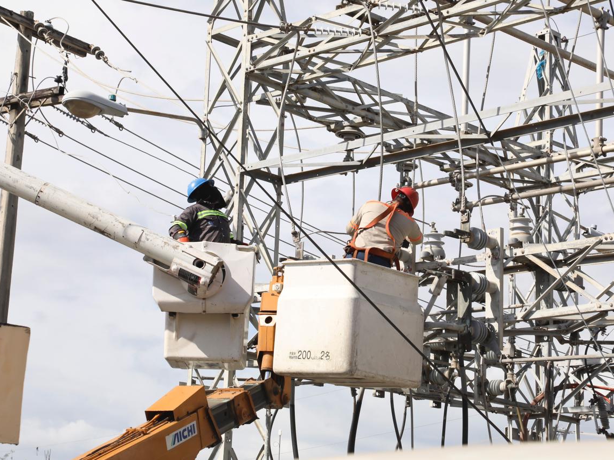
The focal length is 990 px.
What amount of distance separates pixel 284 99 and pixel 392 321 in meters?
5.70

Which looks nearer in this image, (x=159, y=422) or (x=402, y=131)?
(x=159, y=422)

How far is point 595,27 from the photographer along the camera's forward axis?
11.1 m

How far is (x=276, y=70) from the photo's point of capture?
1381 cm

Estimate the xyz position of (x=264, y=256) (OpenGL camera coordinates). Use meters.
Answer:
(-0.58, -0.36, -13.74)

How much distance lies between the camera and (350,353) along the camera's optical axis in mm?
7921

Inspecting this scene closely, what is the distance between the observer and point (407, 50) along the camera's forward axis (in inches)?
517

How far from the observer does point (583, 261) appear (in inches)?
600

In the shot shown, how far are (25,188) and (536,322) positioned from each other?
8352 millimetres

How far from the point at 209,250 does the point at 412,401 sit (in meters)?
5.32

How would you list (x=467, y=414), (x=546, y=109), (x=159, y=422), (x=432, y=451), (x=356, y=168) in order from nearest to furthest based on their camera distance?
1. (x=432, y=451)
2. (x=159, y=422)
3. (x=467, y=414)
4. (x=356, y=168)
5. (x=546, y=109)

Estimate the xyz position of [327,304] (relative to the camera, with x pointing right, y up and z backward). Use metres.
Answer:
(0.17, -0.61, -8.07)

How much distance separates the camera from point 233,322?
853 centimetres

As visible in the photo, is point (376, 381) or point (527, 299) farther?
point (527, 299)

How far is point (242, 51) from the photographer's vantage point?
45.6ft

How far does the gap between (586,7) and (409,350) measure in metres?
6.20

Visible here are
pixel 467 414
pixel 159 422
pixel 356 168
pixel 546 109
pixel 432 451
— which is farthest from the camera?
pixel 546 109

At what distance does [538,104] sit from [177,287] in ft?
16.3

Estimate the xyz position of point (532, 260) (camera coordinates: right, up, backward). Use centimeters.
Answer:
(313, -43, -1371)

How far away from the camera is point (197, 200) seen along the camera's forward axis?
973cm

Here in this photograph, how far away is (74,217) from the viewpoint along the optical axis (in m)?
9.12

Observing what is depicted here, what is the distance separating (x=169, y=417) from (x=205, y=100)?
7.33 m

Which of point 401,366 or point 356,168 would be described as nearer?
point 401,366
